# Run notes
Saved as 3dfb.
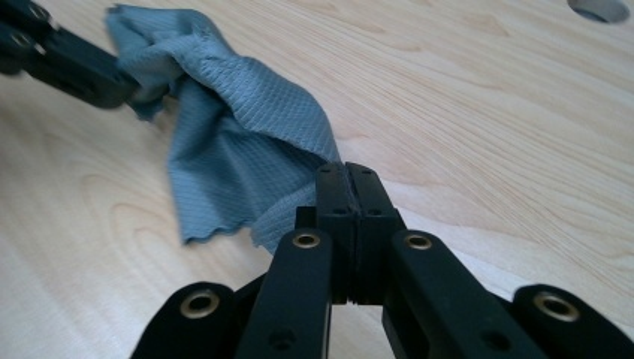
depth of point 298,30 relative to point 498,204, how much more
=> Point 298,30 is 7.6 cm farther back.
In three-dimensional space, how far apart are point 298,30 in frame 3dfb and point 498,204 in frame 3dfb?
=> approx 19.2 cm
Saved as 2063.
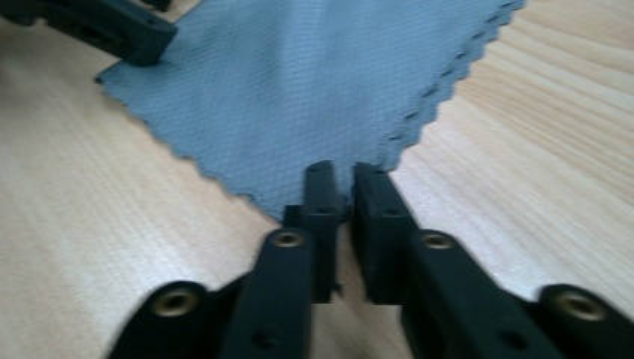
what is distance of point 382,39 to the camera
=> 14.0 cm or so.
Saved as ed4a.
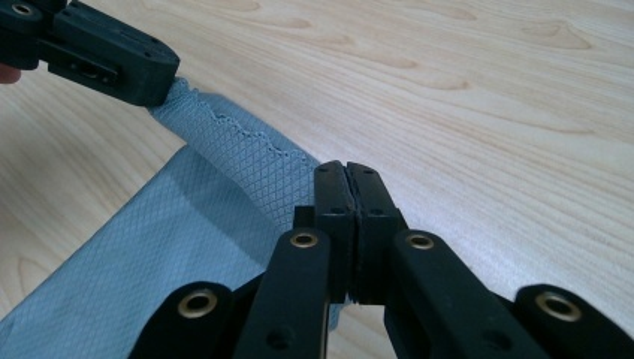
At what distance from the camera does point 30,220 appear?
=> About 18.3 cm from the camera.
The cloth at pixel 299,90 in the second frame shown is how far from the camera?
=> Roughly 12.3 cm.
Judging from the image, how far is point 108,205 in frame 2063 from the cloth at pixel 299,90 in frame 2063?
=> My estimate is 8.2 cm.
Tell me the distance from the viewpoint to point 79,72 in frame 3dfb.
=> Point 79,72 in frame 3dfb sits about 15.1 cm away.
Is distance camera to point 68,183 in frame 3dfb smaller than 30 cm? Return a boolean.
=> True
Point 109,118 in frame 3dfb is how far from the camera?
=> I'd estimate 21.0 cm.
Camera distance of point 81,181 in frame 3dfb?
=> Point 81,181 in frame 3dfb sits about 18.6 cm away.
